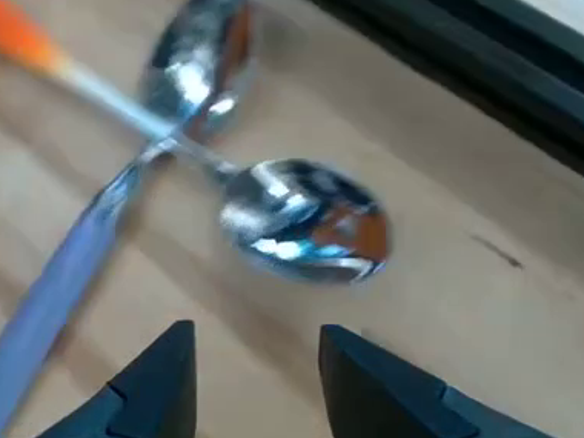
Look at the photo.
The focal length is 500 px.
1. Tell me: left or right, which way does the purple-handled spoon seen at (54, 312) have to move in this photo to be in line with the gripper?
Right.
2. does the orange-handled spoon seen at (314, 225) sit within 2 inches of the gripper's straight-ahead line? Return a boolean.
True
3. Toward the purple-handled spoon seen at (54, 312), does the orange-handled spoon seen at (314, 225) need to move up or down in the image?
Down.
